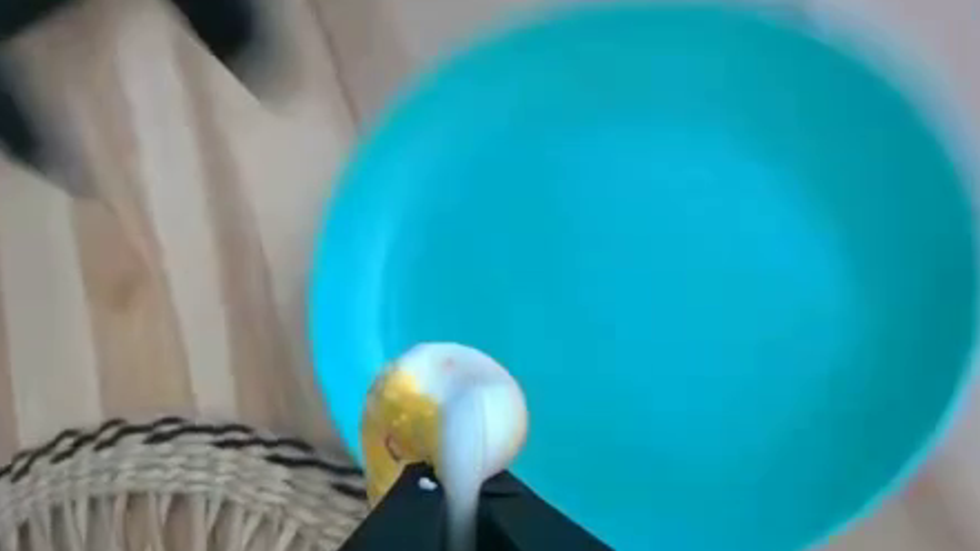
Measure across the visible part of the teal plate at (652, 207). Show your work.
Actual size ≈ 19.6 cm
Opposite edges: (362, 145), (959, 392)
Apparent size = √((959 − 362)² + (392 − 145)²) = 646 px
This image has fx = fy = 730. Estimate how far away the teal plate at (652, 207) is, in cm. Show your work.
Distance = focal length × actual size / apparent size = 730 × 19.6 / 646 = 22.1 cm
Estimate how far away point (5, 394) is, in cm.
31.8
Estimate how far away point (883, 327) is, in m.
0.208
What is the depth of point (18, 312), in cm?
33.0
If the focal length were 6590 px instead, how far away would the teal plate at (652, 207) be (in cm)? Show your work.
Distance = focal length × actual size / apparent size = 6590 × 19.6 / 646 = 199.9 cm
